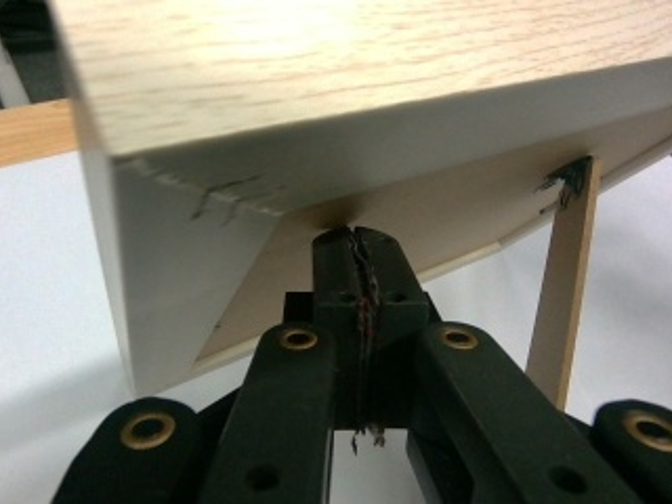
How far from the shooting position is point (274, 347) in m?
0.070

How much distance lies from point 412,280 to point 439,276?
0.702 feet

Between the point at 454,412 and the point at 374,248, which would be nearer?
the point at 454,412

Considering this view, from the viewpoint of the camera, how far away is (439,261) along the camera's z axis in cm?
27.8

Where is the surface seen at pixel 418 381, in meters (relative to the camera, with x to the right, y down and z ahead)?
(0.014, 0.022, 0.077)

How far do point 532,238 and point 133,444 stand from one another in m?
0.333

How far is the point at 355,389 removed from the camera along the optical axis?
0.083m

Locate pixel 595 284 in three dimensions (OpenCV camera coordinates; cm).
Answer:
(17.7, 2.2, 32.1)

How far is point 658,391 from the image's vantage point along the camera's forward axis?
0.271 metres

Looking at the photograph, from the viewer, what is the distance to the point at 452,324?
0.253 feet

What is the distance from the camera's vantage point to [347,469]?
20.5cm

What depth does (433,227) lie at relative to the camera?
0.186 m

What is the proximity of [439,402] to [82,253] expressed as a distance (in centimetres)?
24.5

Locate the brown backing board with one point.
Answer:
[450,225]

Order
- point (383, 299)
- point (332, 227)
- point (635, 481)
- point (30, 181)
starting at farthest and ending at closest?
point (30, 181) > point (332, 227) > point (383, 299) > point (635, 481)

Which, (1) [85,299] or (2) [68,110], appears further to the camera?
(2) [68,110]

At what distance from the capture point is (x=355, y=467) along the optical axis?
207mm

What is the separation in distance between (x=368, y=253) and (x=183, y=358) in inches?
4.19
